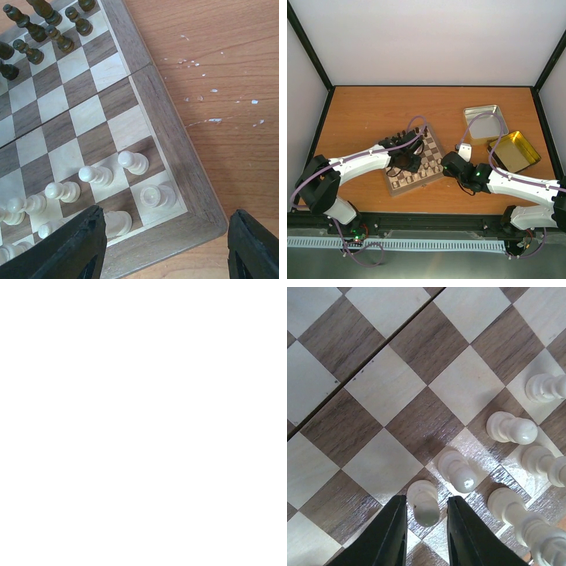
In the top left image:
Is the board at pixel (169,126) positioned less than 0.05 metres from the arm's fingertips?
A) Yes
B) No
B
